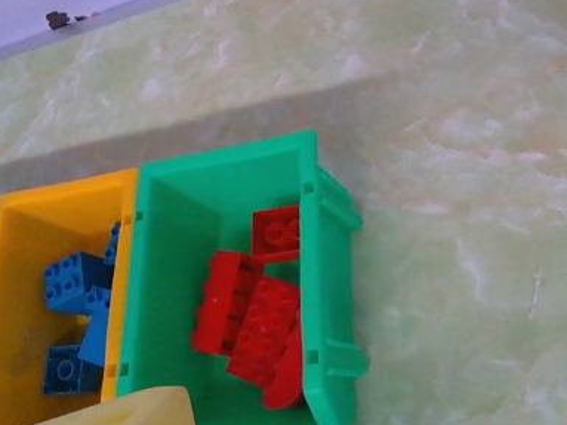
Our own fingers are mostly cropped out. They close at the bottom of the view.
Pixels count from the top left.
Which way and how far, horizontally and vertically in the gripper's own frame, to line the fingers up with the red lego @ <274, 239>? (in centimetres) In the end effector's frame, pointing the fingers straight at the red lego @ <274, 239> calls for a shift of 6.4 cm left and 12.0 cm down.
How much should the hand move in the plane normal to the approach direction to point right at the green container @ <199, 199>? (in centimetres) It's 11.8 cm left and 10.2 cm down in the gripper's frame.
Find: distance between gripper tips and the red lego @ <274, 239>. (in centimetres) The red lego @ <274, 239> is 29.1 cm away.
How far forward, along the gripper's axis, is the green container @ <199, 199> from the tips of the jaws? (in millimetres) 281 mm or so.
